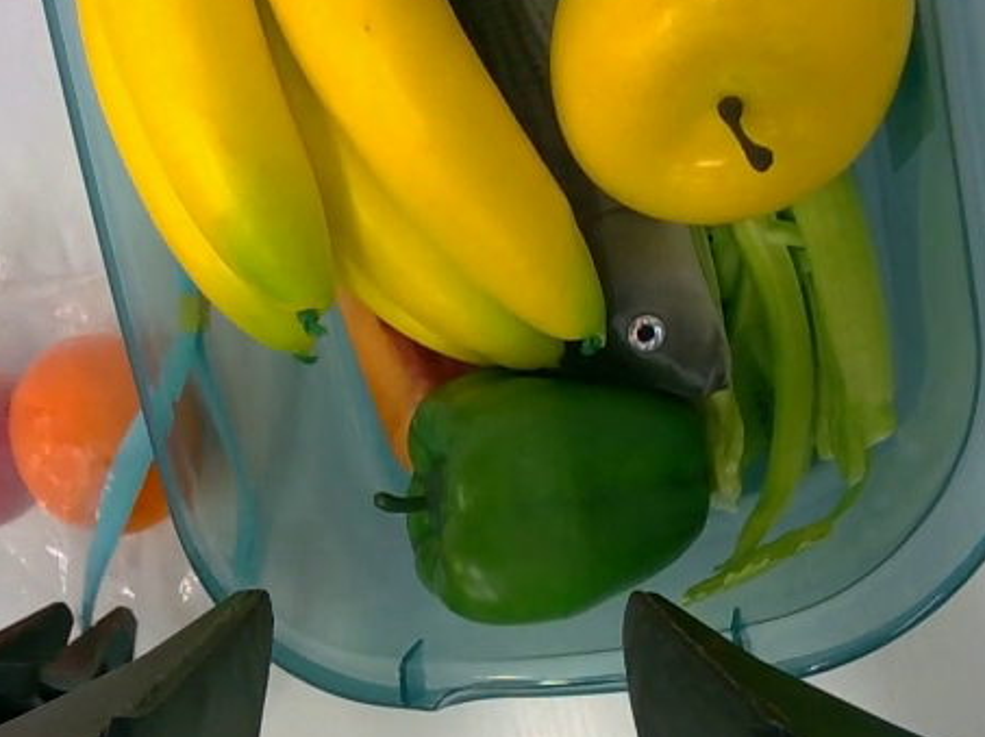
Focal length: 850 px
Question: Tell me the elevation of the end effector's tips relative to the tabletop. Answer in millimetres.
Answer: The drop is 169 mm.

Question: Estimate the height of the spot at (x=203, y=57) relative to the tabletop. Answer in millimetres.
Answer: It's 139 mm up.

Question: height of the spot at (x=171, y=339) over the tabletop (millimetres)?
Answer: It's 77 mm up.

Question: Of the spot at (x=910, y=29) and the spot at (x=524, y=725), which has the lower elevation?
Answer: The spot at (x=524, y=725) is lower.

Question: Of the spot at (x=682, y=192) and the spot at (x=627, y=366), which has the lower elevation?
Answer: It's the spot at (x=627, y=366).

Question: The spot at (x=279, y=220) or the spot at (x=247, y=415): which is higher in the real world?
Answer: The spot at (x=279, y=220) is higher.

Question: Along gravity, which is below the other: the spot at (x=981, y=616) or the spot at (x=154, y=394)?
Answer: It's the spot at (x=981, y=616).

